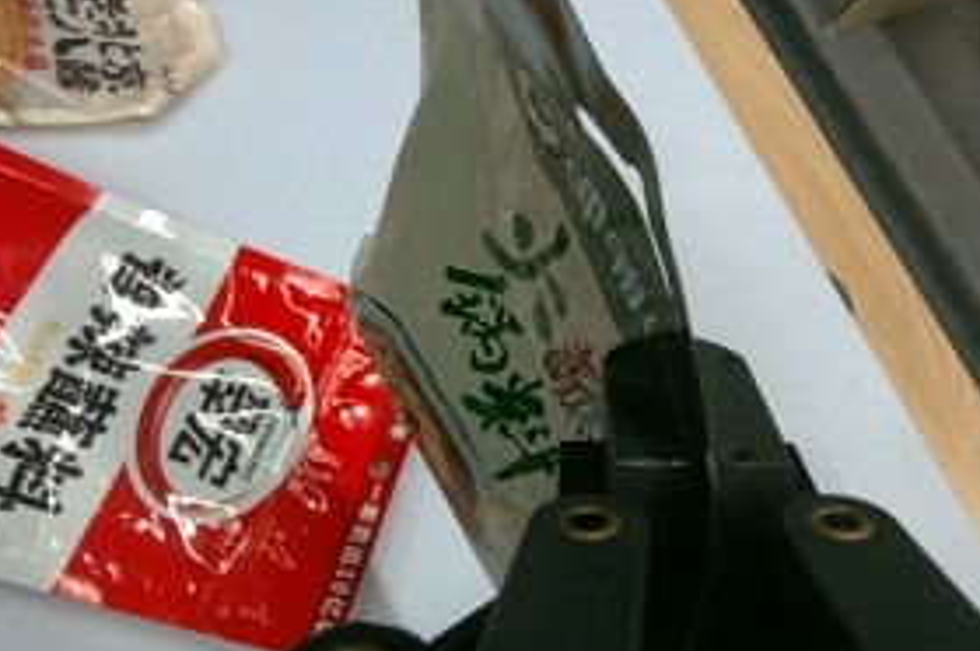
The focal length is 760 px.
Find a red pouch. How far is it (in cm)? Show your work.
Pixel: (134, 432)
Edge pixels: (55, 588), (177, 223)
Size in the image = sqrt((177 - 55)^2 + (588 - 223)^2) = 385 px
Physical size: about 15.4 cm
Distance from the camera = focal length * physical size / size in the image = 760 * 15.4 / 385 = 30.4 cm
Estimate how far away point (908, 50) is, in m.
1.618
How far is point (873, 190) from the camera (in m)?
1.431
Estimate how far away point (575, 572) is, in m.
0.063
